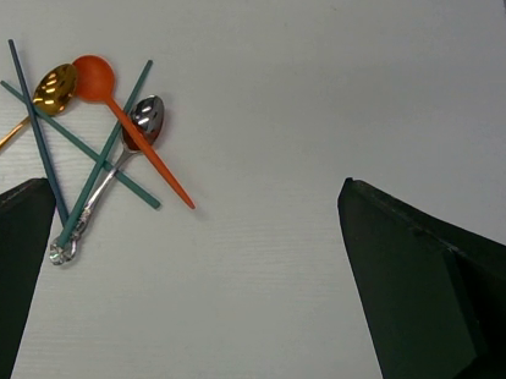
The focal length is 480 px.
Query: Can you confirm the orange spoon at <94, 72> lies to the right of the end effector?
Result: No
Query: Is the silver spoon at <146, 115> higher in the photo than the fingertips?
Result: Yes.
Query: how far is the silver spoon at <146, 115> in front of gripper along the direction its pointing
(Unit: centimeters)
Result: About 19.6 centimeters, forward only.
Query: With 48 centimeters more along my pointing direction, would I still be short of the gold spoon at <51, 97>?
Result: No
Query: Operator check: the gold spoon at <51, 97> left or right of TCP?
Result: Left.
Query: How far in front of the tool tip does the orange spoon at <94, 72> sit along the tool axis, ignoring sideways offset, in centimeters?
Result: Estimated 24.1 centimeters.
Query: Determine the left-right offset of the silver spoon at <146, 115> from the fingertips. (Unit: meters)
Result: 0.042 meters to the left, approximately.
